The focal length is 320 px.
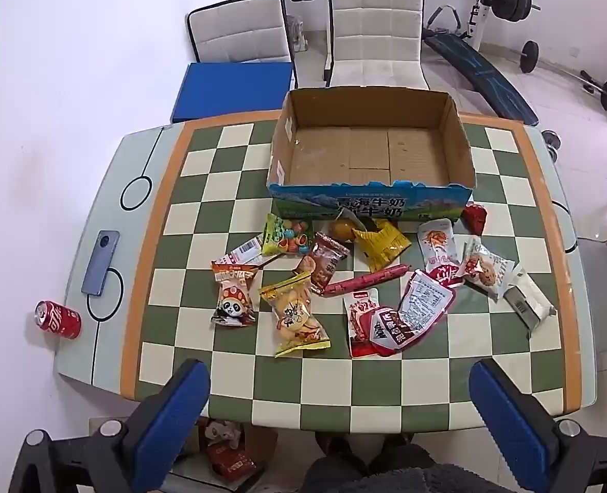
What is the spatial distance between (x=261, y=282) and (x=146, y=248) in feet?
0.910

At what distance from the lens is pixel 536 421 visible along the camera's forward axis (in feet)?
0.208

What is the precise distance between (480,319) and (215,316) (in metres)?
0.449

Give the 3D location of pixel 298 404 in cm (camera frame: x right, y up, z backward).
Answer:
(-1.2, -24.6, -45.4)

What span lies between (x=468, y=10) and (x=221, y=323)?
2.319m

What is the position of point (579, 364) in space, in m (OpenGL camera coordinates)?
(0.505, -0.213, -0.387)

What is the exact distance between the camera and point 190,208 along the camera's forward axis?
0.639m

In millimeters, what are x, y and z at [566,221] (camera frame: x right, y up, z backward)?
(557, 66, -506)

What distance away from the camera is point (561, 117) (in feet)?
4.884

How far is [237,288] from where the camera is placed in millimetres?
518

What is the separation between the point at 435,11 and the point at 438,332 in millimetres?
2145

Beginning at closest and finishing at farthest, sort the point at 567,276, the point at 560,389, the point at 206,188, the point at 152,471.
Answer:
the point at 152,471, the point at 560,389, the point at 567,276, the point at 206,188

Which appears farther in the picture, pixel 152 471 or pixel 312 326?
pixel 312 326

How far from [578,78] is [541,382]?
270.3cm

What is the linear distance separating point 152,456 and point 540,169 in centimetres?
80.5

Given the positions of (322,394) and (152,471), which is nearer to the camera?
(152,471)

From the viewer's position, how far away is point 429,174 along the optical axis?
581 millimetres

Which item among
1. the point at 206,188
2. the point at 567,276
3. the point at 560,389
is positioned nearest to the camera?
the point at 560,389

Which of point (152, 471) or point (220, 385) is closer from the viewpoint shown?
point (152, 471)

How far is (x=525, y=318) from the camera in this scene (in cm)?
44.0

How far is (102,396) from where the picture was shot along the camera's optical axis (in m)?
0.661

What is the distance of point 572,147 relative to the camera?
1376mm

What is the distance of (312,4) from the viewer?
172.9 cm
